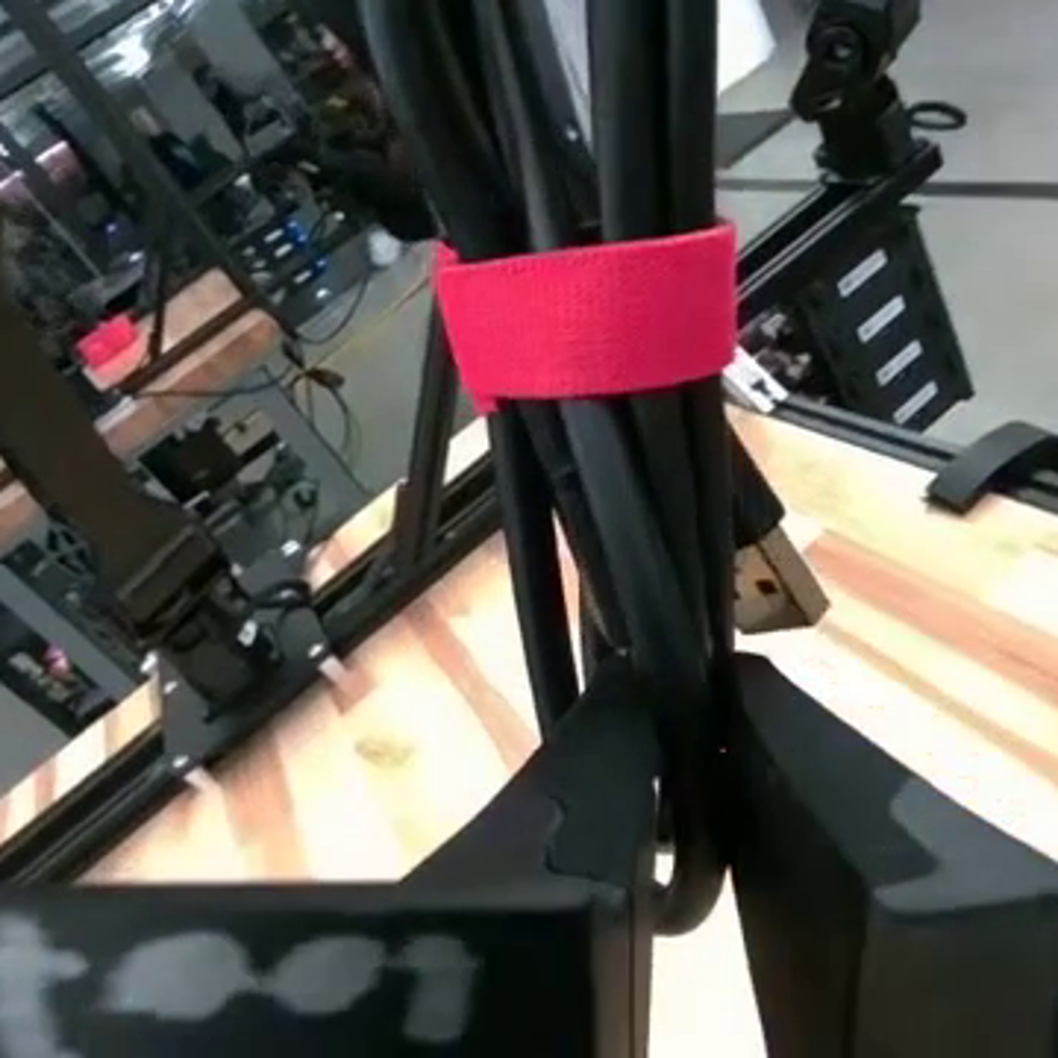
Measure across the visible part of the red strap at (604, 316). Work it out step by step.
Physical span ~ 2.8 cm
Endpoints: (447, 333), (736, 302)
Span in the image = sqrt((736 - 447)**2 + (333 - 302)**2) = 291 px
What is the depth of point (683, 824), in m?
0.098
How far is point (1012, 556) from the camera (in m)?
0.409
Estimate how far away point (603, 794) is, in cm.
7.2
